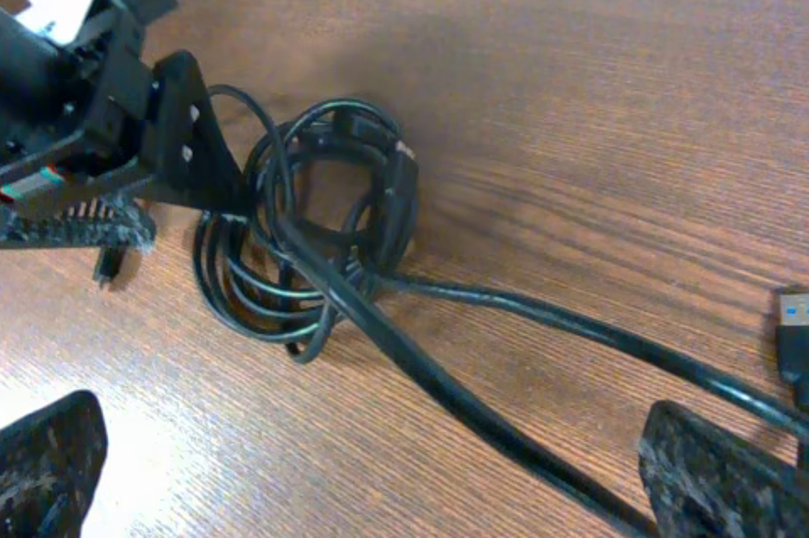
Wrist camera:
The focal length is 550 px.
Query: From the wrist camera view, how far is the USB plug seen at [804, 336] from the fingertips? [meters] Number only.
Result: 0.172
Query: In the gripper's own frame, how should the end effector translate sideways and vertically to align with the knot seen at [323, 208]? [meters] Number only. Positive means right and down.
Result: (-0.030, 0.038)
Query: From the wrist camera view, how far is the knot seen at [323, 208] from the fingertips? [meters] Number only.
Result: 0.203
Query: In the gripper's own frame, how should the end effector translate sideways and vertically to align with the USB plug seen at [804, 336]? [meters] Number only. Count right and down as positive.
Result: (0.145, 0.038)
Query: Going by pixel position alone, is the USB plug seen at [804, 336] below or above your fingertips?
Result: above
